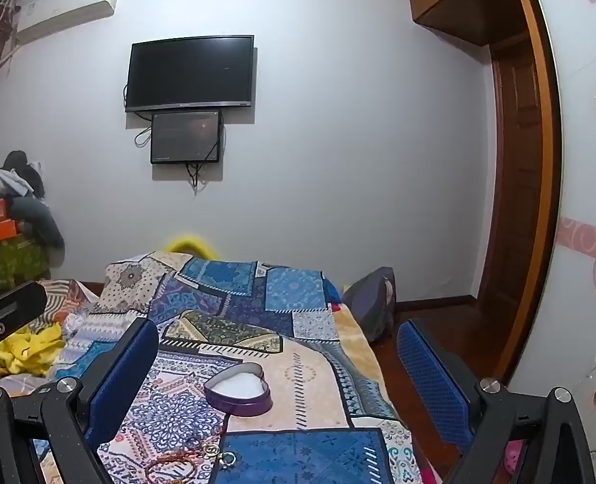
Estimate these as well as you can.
What is the depth value of the surface at (307,139)? No need to be exact.
1.6 meters.
Does the surface at (298,347) lie farther from the camera than the surface at (86,442)? True or false?
True.
Length of the straight line joining the surface at (307,139) and the surface at (86,442)? No need to be exact.
1.7 meters.
Find the depth of the surface at (373,293). No need to be exact.
1.6 meters.
